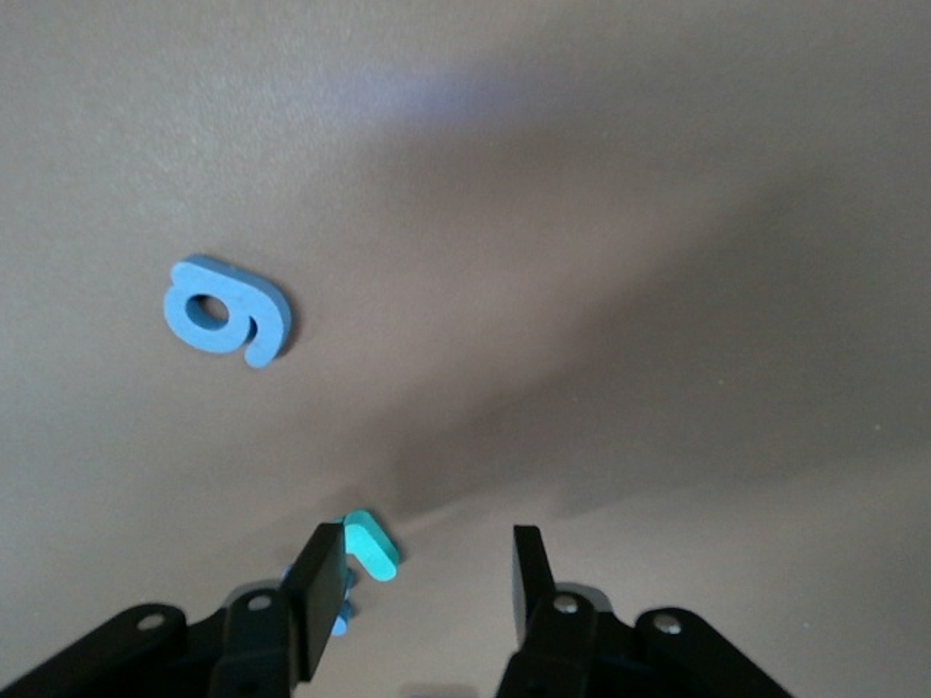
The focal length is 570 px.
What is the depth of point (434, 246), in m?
0.154
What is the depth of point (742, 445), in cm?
17.8
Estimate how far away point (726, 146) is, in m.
0.145
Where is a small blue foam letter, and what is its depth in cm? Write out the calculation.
Pixel: (256, 306)
Edge pixels: (169, 290), (286, 333)
Size in pixels = √((286 − 169)² + (333 − 290)²) = 125 px
True size ≈ 3.3 cm
Distance from the camera = focal length × true size / size in pixels = 570 × 3.3 / 125 = 15.0 cm
